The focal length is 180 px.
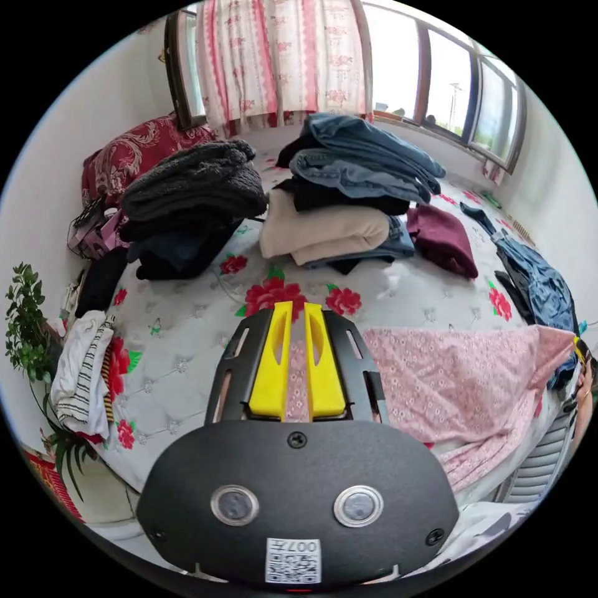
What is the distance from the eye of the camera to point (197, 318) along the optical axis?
0.40 m

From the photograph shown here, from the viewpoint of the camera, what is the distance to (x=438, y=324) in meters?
0.35

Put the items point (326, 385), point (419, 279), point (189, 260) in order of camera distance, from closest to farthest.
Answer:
point (326, 385)
point (189, 260)
point (419, 279)

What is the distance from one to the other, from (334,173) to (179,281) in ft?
1.65

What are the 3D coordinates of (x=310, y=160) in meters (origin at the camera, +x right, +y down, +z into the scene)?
(0.019, -0.272, 0.269)

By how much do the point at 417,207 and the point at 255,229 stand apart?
62.2 cm

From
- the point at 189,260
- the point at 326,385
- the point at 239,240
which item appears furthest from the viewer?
the point at 239,240

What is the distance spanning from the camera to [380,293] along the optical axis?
1.348 ft

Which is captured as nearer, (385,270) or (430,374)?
(430,374)

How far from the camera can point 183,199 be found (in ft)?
0.95

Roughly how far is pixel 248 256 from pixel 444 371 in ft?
1.94

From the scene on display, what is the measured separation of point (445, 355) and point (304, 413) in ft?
1.11

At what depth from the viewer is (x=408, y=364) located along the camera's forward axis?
1.029ft

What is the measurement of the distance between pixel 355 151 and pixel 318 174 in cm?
10.3

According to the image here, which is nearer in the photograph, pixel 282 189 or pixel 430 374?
pixel 430 374

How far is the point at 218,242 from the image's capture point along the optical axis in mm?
485

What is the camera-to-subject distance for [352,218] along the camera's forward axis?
12.97 inches

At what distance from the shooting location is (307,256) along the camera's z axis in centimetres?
41.2

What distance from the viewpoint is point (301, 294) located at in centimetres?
41.8

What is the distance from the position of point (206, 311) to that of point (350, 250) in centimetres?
38.6

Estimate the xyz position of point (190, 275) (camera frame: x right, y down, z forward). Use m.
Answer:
(-0.321, -0.083, 0.455)

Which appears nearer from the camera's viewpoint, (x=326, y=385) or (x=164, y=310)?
(x=326, y=385)

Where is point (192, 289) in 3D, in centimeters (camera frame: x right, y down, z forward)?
(-30.7, -3.9, 44.3)
